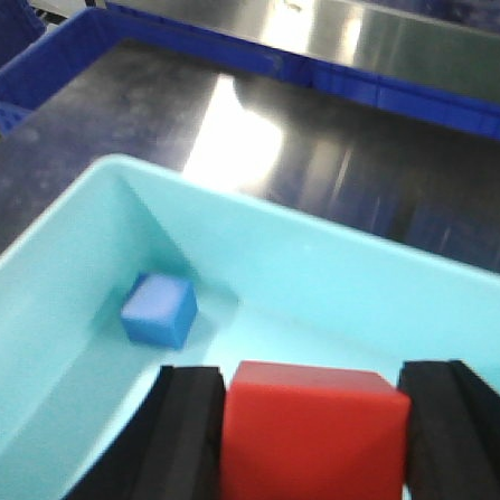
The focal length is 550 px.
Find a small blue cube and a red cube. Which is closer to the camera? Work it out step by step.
Small blue cube: pixel (158, 313), depth ≈ 33.8 cm
Red cube: pixel (314, 436), depth ≈ 10.0 cm
Depths: 10.0 < 33.8
Answer: red cube
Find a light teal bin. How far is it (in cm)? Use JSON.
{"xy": [298, 288], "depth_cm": 34.7}
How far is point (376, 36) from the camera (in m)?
0.46
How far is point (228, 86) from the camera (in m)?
0.57
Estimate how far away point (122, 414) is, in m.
0.33
